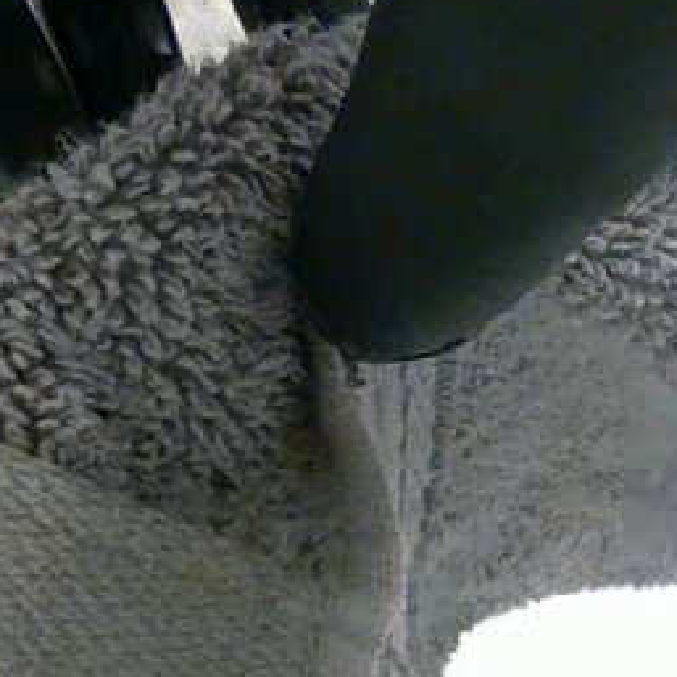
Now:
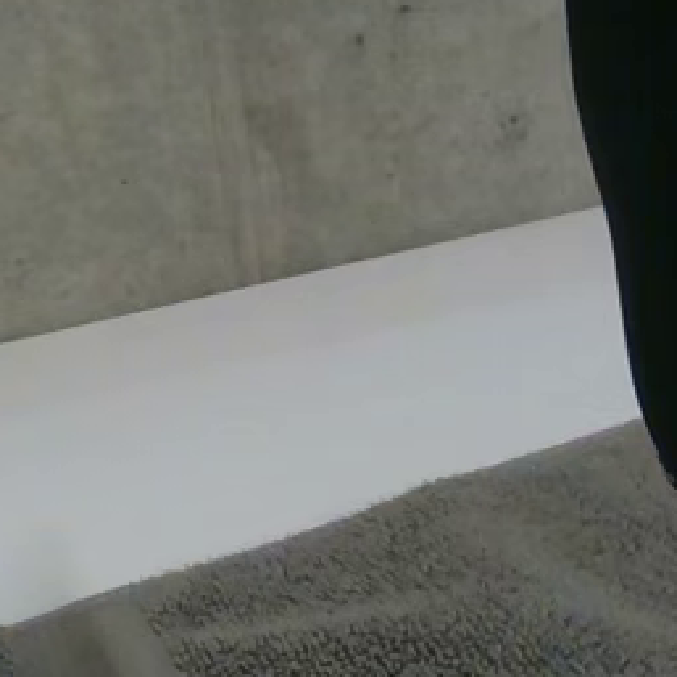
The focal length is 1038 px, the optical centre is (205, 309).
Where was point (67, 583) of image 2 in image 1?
out of view
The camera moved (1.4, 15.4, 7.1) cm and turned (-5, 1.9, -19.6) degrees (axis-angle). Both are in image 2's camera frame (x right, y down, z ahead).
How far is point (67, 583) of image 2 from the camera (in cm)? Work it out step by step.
In image 1: out of view, so can't triangulate
Depth ≈ 35.0 cm
